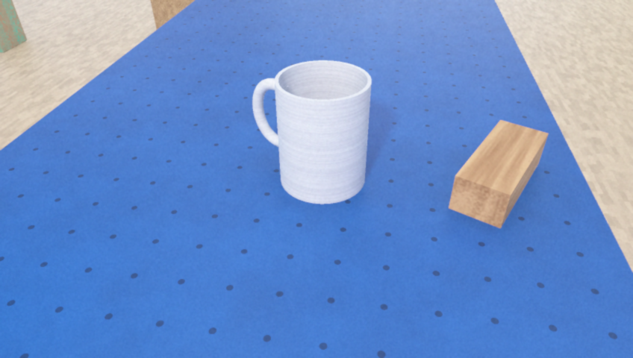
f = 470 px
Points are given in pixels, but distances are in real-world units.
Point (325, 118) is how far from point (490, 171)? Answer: Approx. 6 in.
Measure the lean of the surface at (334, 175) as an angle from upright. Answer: Approx. 0°.
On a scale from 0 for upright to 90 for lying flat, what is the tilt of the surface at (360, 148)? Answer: Approx. 0°.
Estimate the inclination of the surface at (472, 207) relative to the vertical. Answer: Approx. 0°.
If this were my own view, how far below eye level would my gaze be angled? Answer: Approx. 36°.
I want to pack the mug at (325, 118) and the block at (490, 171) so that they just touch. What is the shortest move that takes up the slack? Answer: Approx. 3 in.
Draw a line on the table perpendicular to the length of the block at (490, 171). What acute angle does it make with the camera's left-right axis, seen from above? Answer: Approx. 36°.
